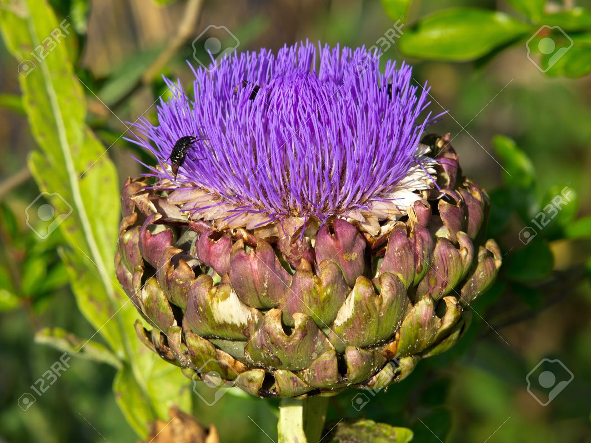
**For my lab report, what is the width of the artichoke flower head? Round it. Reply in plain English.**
Approximately 10 cm.

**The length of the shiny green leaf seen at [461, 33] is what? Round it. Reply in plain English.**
close to 4 cm

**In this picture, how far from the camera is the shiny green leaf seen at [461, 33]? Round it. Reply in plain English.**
27 cm, roughly.

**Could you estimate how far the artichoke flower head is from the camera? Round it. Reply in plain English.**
I'd say 23 cm.

